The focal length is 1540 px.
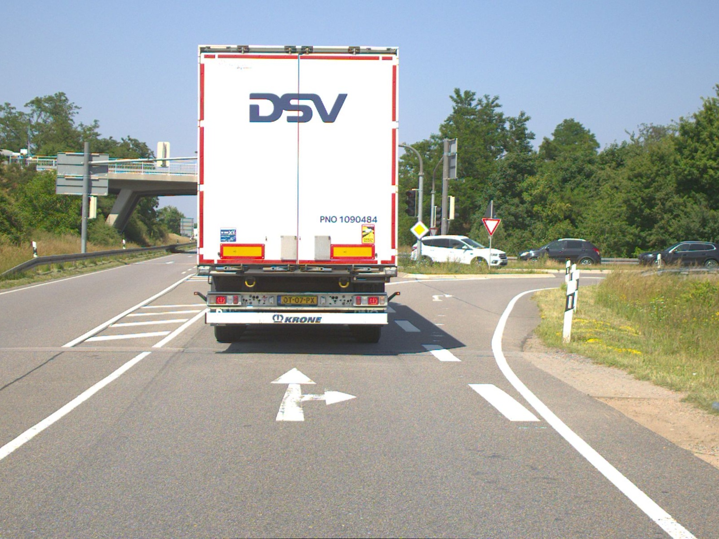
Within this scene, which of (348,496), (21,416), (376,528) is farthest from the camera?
(21,416)

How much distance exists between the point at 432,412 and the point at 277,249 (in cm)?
637

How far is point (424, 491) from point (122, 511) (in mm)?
1889

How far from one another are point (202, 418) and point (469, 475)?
3531 mm

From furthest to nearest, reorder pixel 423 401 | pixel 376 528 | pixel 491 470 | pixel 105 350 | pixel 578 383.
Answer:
pixel 105 350 → pixel 578 383 → pixel 423 401 → pixel 491 470 → pixel 376 528

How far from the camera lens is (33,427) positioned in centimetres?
1221

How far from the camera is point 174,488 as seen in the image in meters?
9.40

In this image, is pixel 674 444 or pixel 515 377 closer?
pixel 674 444

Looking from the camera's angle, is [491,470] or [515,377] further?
[515,377]

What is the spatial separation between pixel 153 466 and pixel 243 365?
8.57 metres

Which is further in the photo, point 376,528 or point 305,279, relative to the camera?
point 305,279

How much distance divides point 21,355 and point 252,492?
34.3ft

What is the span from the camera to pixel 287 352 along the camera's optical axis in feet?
65.7

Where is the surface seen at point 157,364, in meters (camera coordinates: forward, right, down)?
(18.05, -2.36, 1.11)

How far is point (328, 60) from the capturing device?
63.8 ft

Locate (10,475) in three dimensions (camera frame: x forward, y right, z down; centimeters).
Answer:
(968, -220, 129)

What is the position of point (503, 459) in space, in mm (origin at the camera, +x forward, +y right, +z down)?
(10719, 996, 1310)

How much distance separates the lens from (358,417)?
13113 mm

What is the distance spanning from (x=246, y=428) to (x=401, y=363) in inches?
269

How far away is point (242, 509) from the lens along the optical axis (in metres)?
8.63

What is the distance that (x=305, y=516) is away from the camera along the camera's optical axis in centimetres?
851

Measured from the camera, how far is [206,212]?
1929cm

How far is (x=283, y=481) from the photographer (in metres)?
9.66
